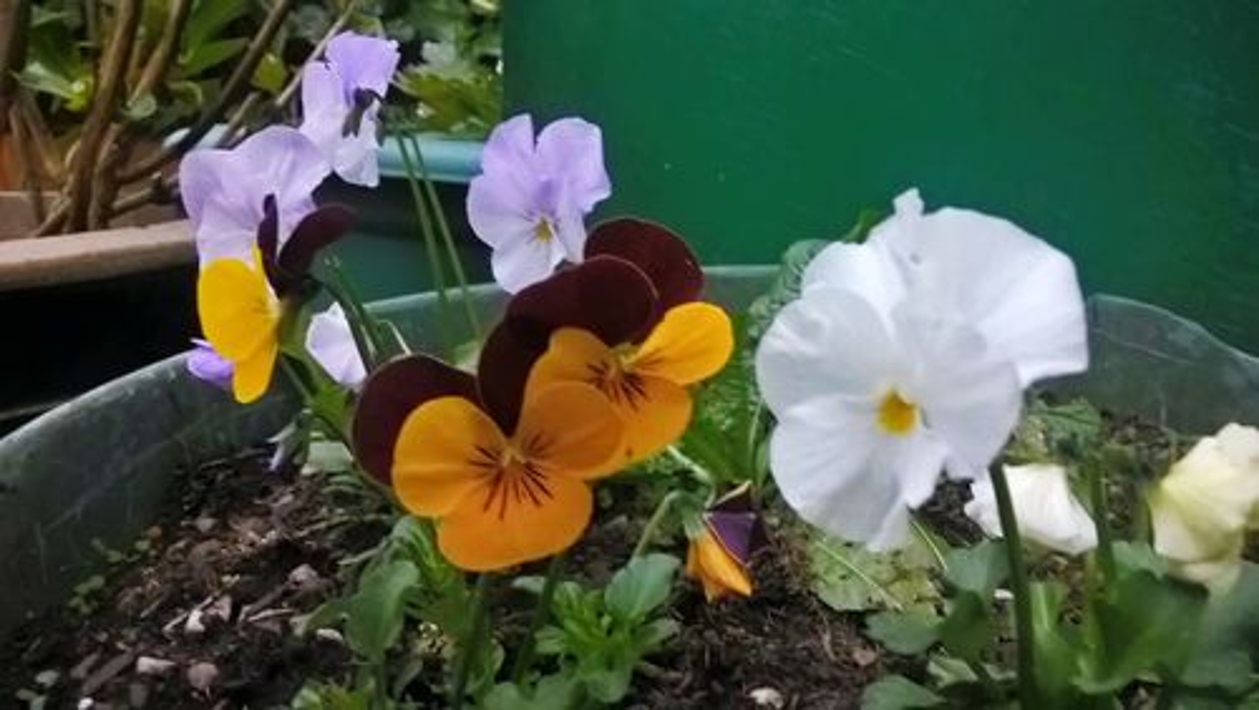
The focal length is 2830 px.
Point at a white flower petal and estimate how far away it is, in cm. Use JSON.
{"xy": [995, 285], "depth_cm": 41.2}
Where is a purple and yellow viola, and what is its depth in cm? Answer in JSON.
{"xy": [260, 293], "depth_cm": 48.2}
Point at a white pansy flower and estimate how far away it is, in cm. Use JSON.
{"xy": [912, 363], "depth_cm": 40.7}
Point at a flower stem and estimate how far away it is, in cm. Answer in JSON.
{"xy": [426, 227], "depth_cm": 56.6}
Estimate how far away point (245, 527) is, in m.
0.620
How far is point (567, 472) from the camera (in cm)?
45.2
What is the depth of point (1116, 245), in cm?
69.5
